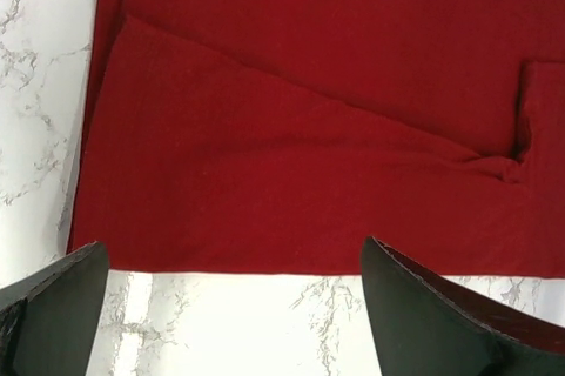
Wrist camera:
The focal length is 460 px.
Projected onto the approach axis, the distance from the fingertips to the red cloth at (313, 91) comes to 18.4cm.
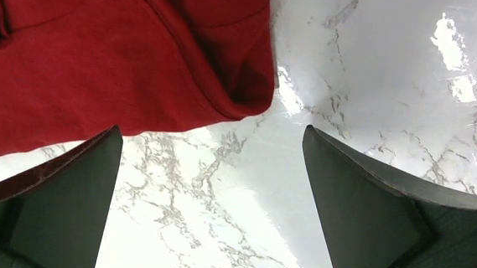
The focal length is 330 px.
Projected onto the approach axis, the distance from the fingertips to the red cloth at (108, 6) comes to 5.3cm.
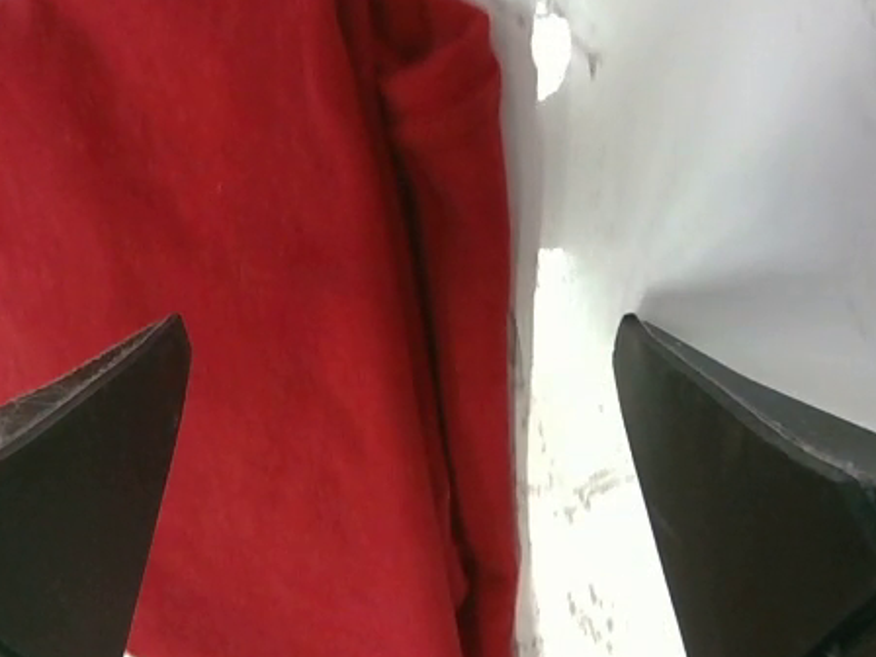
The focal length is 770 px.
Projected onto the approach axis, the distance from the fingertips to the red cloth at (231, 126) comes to 4.0cm.
